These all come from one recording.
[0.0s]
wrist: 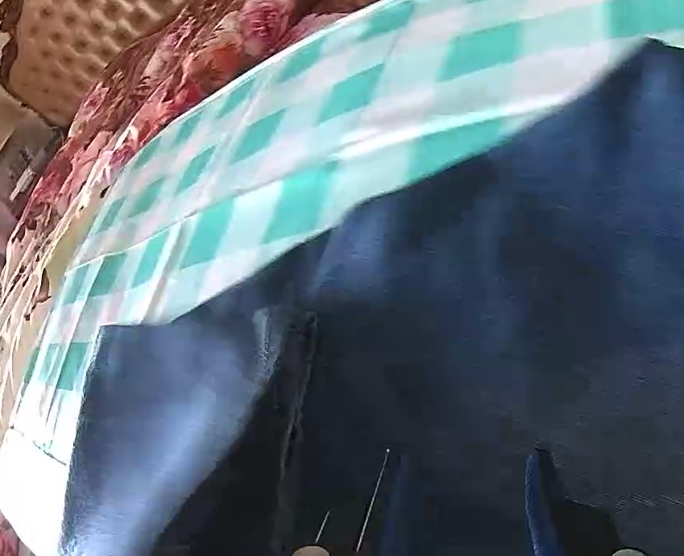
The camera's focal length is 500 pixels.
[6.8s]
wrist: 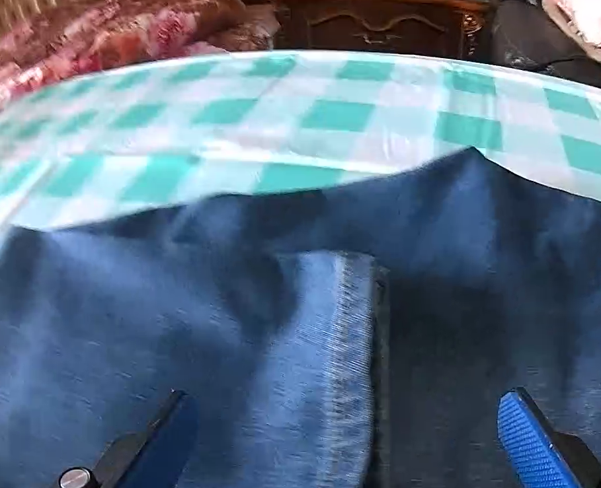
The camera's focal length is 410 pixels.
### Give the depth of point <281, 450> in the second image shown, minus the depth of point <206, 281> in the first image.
-230 millimetres

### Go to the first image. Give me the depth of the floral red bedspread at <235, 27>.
about 970 millimetres

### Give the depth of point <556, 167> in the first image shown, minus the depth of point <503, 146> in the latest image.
-104 millimetres

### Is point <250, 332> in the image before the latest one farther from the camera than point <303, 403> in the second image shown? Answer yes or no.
yes

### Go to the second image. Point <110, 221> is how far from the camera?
about 248 millimetres

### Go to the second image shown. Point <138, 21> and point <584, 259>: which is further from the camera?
point <138, 21>

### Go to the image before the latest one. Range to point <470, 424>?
about 157 millimetres

